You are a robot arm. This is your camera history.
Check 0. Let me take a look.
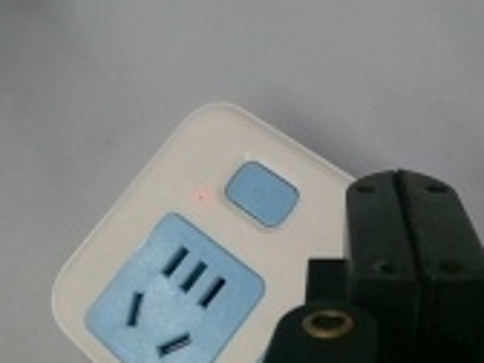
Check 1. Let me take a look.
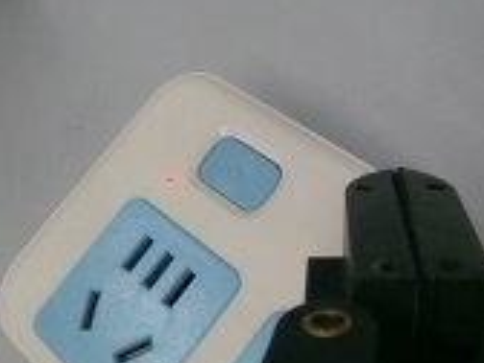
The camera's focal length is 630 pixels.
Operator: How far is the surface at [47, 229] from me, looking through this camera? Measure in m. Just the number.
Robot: 0.143
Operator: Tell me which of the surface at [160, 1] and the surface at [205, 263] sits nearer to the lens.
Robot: surface at [205, 263]
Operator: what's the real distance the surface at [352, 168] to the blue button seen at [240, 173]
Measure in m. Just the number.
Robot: 0.023
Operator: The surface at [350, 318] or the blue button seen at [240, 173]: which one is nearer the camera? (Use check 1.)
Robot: surface at [350, 318]
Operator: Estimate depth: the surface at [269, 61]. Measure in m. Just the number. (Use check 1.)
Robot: 0.176
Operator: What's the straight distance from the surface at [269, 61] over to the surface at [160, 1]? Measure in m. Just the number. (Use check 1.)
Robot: 0.048
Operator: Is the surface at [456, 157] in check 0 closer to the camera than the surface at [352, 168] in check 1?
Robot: Nope.
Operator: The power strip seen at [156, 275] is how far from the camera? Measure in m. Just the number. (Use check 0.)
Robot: 0.154
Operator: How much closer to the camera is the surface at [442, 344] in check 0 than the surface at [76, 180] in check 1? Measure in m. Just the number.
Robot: 0.113
